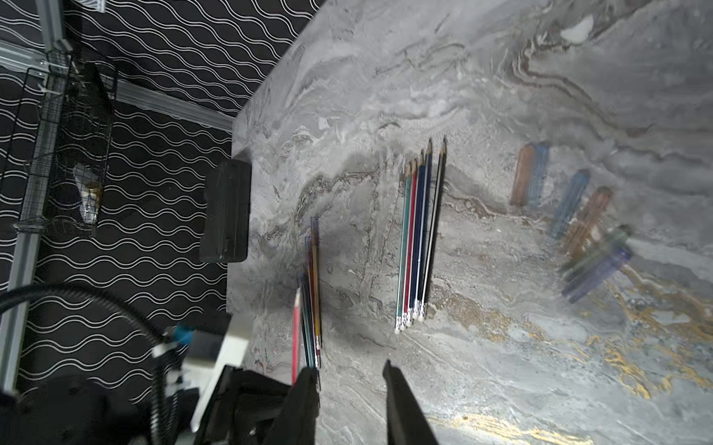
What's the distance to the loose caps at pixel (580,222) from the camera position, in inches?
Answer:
8.7 in
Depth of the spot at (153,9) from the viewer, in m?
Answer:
0.585 m
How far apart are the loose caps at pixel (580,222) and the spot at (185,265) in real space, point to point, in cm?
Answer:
85.9 cm
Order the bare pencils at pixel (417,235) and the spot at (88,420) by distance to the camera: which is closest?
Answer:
The spot at (88,420)
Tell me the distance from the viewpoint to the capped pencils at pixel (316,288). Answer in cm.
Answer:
46.7 cm
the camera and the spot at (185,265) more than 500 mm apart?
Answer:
Yes
